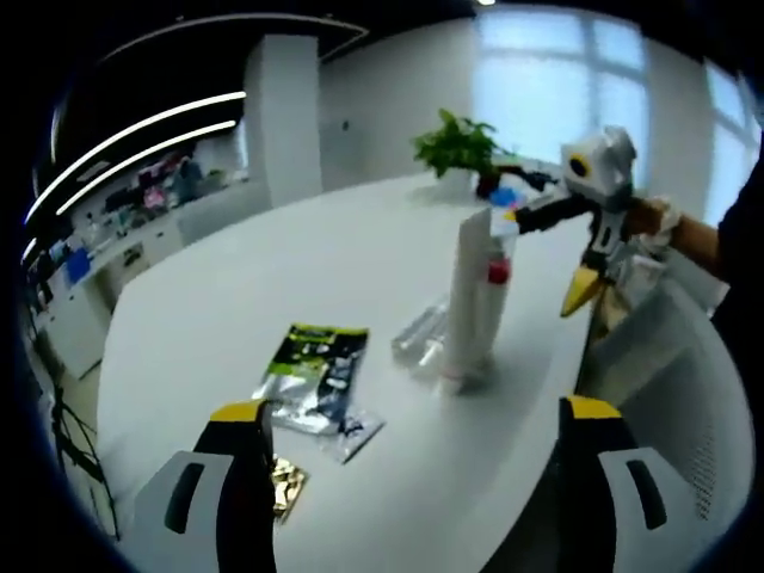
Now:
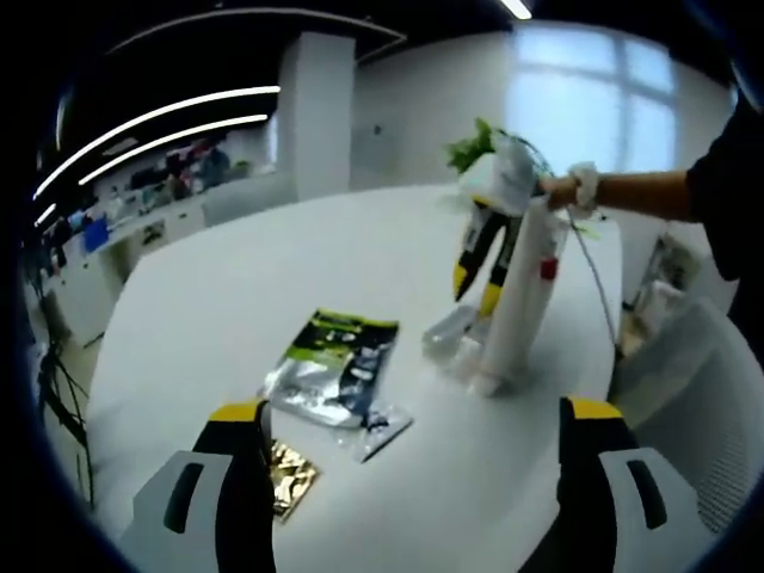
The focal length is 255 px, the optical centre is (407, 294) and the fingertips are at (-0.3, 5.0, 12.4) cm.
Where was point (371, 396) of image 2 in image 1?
[346, 403]
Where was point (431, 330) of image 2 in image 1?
[399, 336]
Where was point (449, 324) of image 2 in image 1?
[416, 328]
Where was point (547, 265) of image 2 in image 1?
[495, 270]
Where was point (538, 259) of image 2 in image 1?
[485, 265]
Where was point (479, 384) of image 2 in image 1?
[445, 384]
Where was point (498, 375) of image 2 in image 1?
[459, 375]
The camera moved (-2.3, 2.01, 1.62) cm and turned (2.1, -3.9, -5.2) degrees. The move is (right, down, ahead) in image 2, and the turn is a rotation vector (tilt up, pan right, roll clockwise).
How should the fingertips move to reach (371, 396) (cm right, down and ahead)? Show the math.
Match in image 1: (346, 403)
Lens distortion: too large to triangulate
Estimated depth ≈ 22.3 cm
Right of the camera ≈ -3.3 cm
Down from the camera ≈ 9.6 cm
Offset = (right, down, depth) − fingertips = (-3.3, 9.6, 22.3) − (-0.3, 5.0, 12.4) = (-3.0, 4.6, 9.9) cm
Between the fingers? no
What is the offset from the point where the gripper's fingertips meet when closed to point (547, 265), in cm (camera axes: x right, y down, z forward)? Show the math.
Match in image 1: (495, 270)
Lens distortion: too large to triangulate
Estimated depth ≈ 18.6 cm
Right of the camera ≈ 11.5 cm
Down from the camera ≈ -2.4 cm
Offset = (right, down, depth) − fingertips = (11.5, -2.4, 18.6) − (-0.3, 5.0, 12.4) = (11.8, -7.4, 6.2) cm
Between the fingers? no
